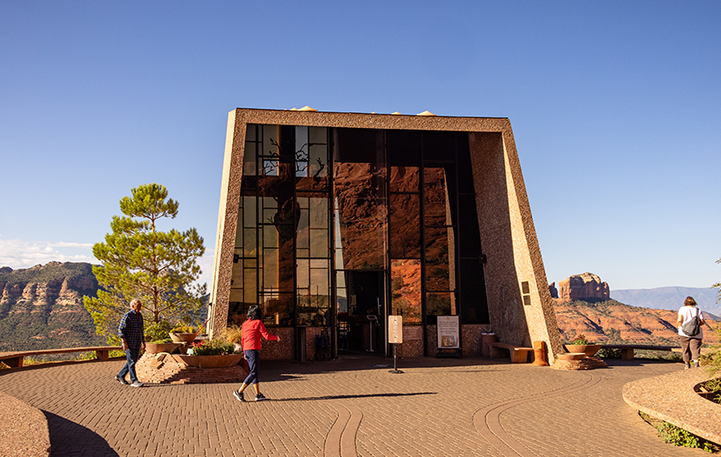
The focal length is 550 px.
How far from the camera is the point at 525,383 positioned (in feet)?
40.3

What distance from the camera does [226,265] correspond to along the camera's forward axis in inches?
634

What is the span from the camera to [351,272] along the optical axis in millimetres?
18055

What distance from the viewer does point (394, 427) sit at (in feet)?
25.1

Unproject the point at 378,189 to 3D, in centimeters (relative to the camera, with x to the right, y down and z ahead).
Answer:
(58, -128, 1847)

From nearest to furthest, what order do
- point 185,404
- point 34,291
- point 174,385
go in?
point 185,404
point 174,385
point 34,291

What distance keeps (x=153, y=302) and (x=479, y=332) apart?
41.6 feet

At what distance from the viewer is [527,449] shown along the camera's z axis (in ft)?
21.2

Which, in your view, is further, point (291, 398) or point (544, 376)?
point (544, 376)

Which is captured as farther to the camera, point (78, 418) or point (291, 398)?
point (291, 398)

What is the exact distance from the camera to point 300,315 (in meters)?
17.1

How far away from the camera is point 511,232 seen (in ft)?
57.1

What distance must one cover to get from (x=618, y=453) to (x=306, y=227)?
12.6 metres

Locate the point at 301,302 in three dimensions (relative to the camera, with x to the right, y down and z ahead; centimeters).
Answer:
(-189, 233, 1721)

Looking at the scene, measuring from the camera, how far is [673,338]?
5657 centimetres

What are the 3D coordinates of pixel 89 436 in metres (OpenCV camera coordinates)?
(-3.51, 2.68, 6.89)

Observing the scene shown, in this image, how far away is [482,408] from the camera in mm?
9134

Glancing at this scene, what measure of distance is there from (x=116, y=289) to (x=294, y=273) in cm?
933

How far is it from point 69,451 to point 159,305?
1669 cm

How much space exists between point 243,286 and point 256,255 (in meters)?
1.04

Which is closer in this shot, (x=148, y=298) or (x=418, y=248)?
(x=418, y=248)

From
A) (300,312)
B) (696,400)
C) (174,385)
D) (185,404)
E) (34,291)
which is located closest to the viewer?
(696,400)

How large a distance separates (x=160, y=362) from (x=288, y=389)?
3.36m
